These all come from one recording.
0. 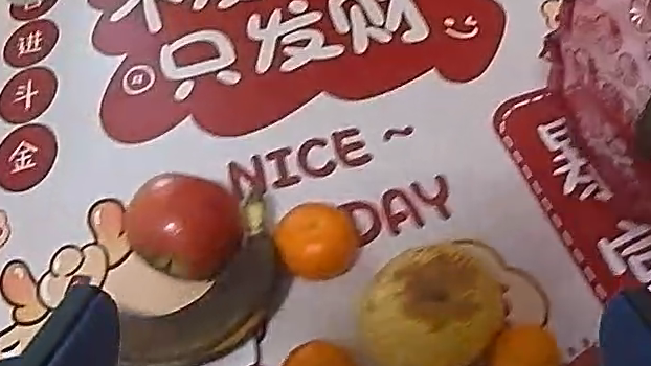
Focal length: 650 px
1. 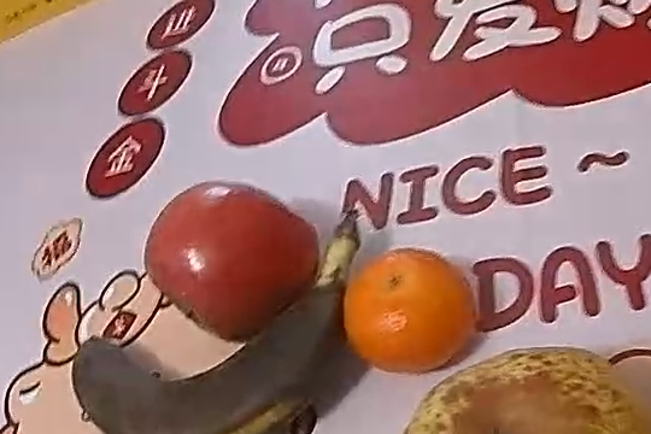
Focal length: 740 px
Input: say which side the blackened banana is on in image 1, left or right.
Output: Left
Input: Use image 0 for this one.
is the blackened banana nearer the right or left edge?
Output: Left
